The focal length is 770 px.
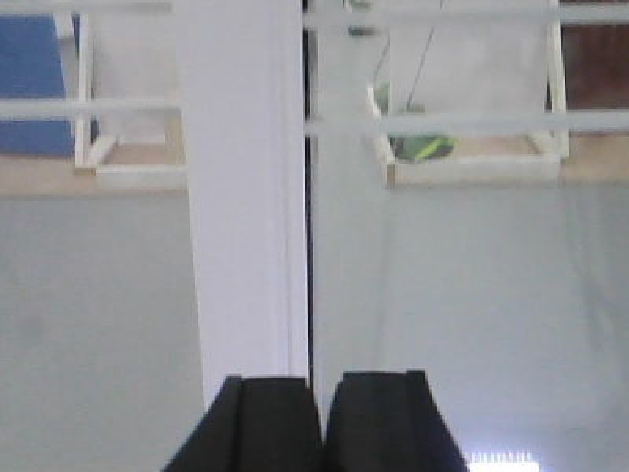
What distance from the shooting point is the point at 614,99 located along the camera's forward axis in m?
0.499

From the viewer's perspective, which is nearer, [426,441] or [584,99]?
[426,441]

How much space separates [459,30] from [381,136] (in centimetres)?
8.1

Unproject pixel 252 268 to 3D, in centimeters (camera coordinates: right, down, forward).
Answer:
(-4.3, 2.2, 52.9)

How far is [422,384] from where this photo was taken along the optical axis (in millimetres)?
110

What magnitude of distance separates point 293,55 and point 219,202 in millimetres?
108

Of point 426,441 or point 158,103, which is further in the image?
point 158,103

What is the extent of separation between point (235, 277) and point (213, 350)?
0.201 ft

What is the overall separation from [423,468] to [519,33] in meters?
0.435

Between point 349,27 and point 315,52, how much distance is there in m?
0.028

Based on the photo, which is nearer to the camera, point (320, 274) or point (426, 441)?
point (426, 441)

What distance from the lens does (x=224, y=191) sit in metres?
0.509

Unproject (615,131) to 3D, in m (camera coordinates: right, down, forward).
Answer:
(0.196, -0.068, 0.506)

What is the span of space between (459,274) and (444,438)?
0.464 m

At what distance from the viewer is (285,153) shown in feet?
1.629

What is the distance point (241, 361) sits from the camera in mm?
557

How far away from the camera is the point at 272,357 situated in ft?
1.833

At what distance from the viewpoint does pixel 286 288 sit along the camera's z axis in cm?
53.5

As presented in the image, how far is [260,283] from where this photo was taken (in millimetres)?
533

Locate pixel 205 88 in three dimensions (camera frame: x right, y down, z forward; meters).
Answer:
(-0.069, -0.092, 0.486)

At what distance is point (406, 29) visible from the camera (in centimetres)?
47.4
